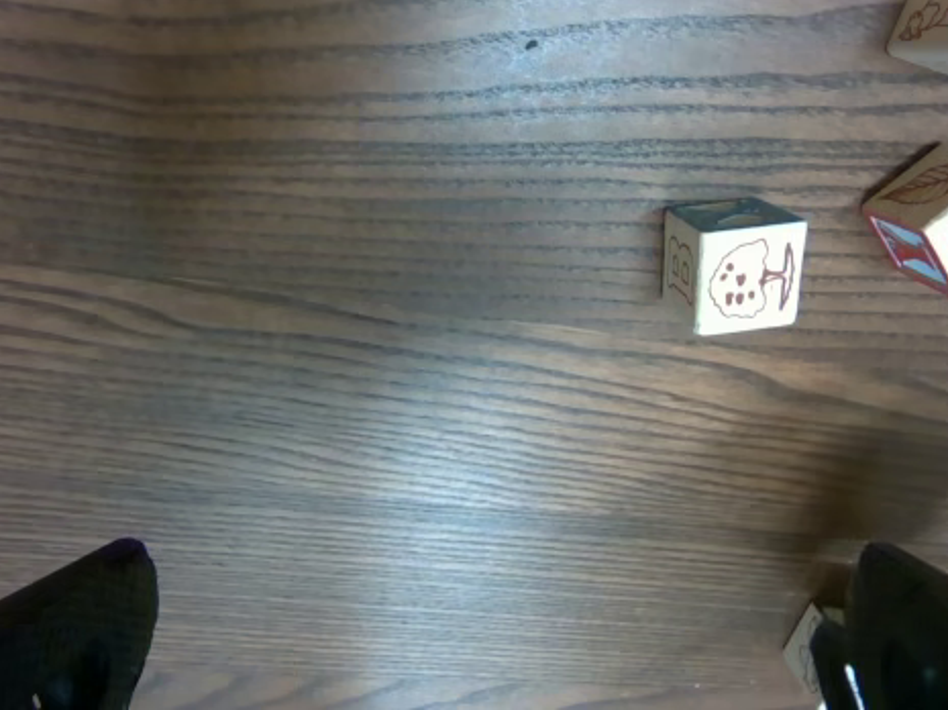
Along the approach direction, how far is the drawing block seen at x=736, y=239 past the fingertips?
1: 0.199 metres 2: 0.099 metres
2
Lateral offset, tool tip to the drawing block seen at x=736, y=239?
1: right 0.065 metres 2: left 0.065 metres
1
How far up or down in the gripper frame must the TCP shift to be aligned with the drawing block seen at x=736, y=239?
Up 0.020 metres.
